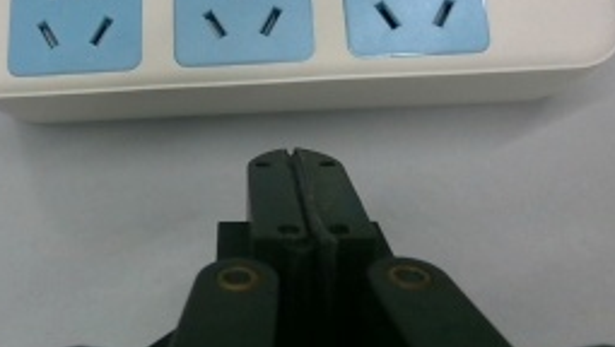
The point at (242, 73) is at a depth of 12.6 cm.
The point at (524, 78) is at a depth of 13.5 cm.
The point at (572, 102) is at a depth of 16.2 cm.
